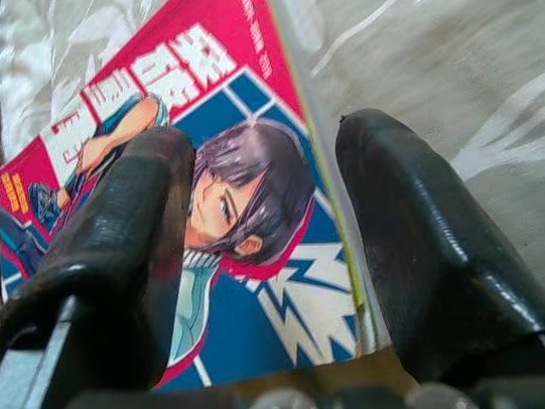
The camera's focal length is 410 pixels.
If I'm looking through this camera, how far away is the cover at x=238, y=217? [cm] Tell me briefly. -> I'd say 13.5 cm.
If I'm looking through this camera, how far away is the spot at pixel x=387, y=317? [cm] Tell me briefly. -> Looks like 9.4 cm.
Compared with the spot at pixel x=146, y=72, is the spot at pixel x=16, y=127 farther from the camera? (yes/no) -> yes
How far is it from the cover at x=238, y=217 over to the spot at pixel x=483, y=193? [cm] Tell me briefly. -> approx 7.4 cm
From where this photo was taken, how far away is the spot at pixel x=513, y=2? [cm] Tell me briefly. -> I'd estimate 10.0 cm.
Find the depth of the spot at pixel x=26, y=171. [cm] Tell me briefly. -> 22.9 cm.
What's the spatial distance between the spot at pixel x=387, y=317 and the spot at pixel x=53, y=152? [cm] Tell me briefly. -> 19.8 cm or so.
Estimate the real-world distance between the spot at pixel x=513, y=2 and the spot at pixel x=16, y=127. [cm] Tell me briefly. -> Just about 29.1 cm.
